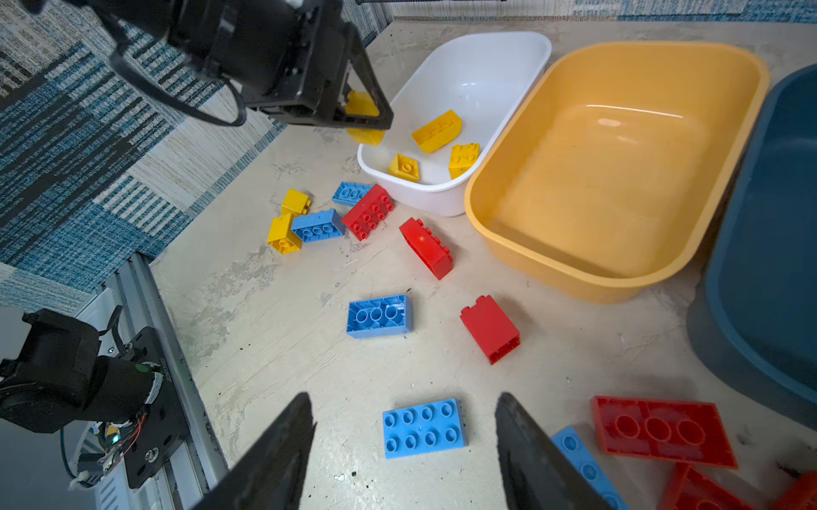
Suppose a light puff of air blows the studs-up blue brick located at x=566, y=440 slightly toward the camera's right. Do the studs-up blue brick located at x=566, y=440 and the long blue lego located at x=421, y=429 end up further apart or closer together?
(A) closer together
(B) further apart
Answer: (B)
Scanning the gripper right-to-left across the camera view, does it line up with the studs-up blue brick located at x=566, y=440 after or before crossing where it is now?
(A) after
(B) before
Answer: (B)
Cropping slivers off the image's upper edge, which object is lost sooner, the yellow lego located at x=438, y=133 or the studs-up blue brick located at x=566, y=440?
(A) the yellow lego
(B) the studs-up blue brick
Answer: (A)
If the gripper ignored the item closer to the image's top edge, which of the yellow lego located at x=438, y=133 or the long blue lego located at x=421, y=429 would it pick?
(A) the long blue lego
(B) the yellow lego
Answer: (A)
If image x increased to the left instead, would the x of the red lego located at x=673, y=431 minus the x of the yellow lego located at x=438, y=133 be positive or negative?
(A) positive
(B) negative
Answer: (B)
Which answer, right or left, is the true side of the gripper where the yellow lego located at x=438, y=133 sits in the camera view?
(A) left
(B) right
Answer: (B)
